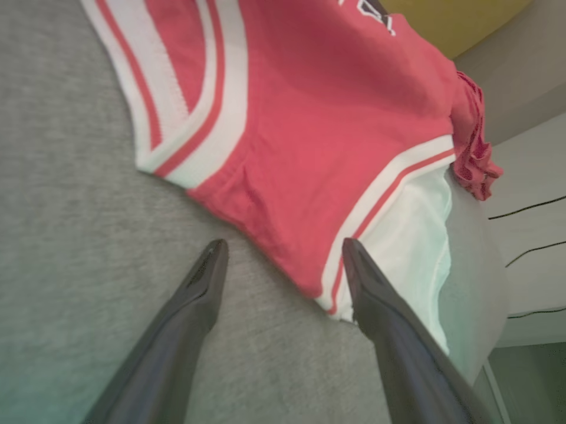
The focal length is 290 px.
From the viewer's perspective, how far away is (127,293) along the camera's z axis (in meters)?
0.082

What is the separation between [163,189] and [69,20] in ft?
0.212

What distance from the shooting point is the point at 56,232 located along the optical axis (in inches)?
2.91

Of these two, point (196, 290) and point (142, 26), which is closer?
point (196, 290)

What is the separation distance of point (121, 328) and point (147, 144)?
59mm

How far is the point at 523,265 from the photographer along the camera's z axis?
81.1cm

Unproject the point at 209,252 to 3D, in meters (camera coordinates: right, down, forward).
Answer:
(-0.025, 0.014, 0.096)

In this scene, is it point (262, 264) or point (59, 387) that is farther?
point (262, 264)

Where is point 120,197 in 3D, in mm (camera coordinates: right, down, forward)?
(-50, -4, 89)

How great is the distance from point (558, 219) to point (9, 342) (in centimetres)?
107.7

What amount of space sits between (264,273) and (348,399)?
0.085m

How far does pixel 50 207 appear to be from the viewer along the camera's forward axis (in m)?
0.075

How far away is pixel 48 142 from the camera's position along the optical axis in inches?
3.11

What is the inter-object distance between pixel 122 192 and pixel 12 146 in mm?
29

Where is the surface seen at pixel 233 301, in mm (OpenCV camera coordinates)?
(-18, 34, 106)

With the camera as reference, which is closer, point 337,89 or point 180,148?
point 180,148

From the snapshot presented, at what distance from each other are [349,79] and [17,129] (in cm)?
14.3

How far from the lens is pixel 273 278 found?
124 millimetres

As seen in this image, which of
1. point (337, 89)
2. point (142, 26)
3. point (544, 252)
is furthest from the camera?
point (544, 252)

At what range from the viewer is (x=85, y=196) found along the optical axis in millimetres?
82

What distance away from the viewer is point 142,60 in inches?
4.09

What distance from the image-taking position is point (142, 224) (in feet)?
0.298

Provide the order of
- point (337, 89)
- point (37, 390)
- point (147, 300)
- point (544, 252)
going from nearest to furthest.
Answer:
point (37, 390), point (147, 300), point (337, 89), point (544, 252)
